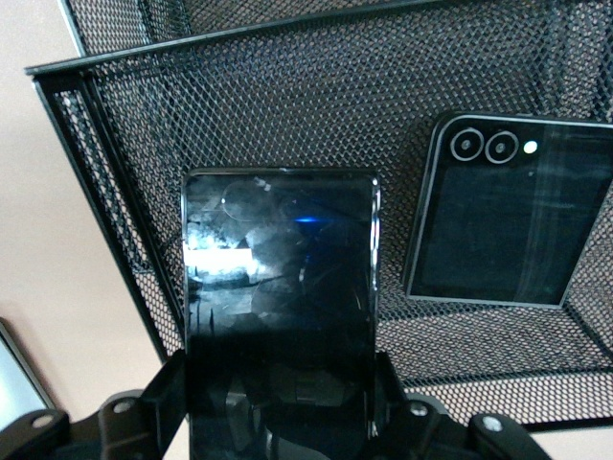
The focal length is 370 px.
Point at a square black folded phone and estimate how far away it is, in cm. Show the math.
Location: (513, 215)
Opposite edges: (419, 202), (593, 220)
Size in the image = sqrt((593 - 419)**2 + (220 - 202)**2) = 175 px
Physical size ~ 7.0 cm
Distance = focal length * physical size / size in the image = 370 * 7.0 / 175 = 14.8 cm
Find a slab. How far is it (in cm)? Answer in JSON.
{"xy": [278, 287], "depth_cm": 13.0}
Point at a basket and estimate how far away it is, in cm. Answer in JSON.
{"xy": [287, 95], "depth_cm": 17.8}
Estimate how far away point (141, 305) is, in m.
0.160
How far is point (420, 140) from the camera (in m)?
0.191
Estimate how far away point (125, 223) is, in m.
0.159
